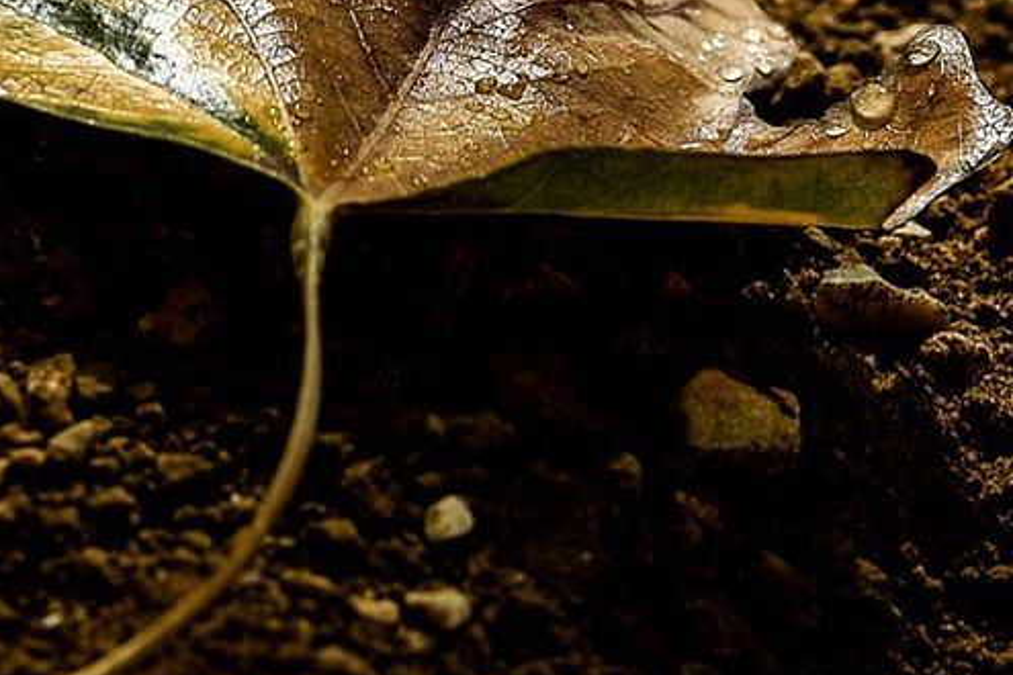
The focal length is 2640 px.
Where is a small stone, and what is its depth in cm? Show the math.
Position in the image: (874, 305)
Endpoints: (815, 293), (948, 322)
Span in pixels = √((948 − 815)² + (322 − 293)²) = 136 px
True span ≈ 1.1 cm
Depth = focal length × true span ÷ span in pixels = 2640 × 1.1 ÷ 136 = 21.4 cm
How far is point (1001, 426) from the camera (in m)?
0.21
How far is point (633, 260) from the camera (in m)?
0.21
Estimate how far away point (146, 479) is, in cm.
19.3
